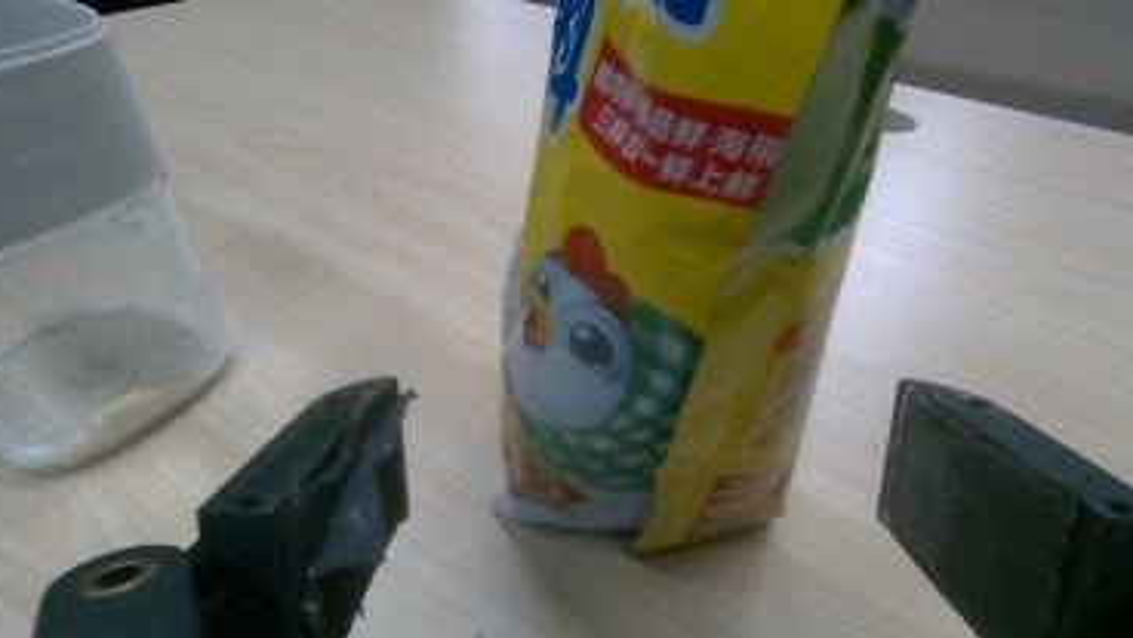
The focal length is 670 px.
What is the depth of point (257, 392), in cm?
21.3
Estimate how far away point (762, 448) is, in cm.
13.0
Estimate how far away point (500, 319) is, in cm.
24.7
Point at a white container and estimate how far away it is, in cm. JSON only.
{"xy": [75, 328], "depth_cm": 17.3}
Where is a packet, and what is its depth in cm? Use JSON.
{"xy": [715, 106], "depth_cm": 7.7}
